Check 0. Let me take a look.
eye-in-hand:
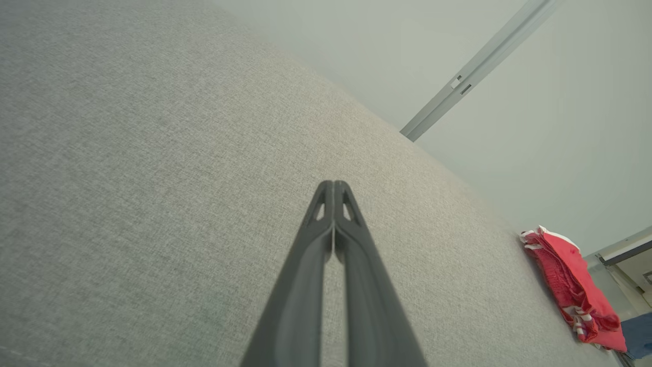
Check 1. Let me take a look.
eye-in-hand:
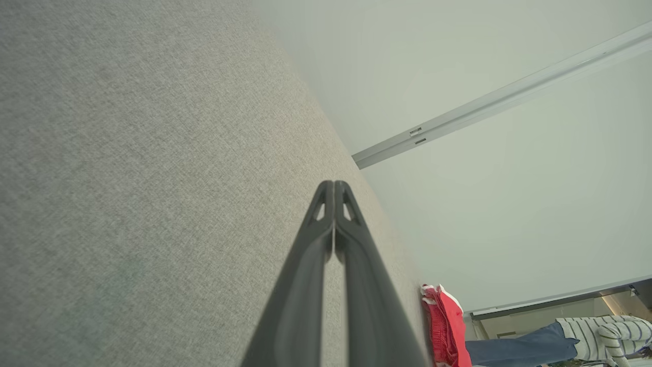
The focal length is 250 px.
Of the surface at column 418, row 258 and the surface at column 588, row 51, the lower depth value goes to the surface at column 588, row 51.
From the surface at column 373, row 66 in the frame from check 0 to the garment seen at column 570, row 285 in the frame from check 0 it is 65 cm.
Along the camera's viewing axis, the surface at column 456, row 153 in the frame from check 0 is 86 cm out.
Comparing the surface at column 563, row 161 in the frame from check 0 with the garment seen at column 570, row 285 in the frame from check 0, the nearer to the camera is the garment seen at column 570, row 285 in the frame from check 0.
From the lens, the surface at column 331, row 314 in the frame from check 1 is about 25 cm away.
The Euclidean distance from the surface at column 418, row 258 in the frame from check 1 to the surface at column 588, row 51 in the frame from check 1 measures 88 cm.
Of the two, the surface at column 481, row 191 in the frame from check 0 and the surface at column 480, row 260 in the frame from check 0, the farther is the surface at column 481, row 191 in the frame from check 0.
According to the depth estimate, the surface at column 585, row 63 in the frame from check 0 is 64 cm from the camera.
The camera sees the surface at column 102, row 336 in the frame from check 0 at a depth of 11 cm.
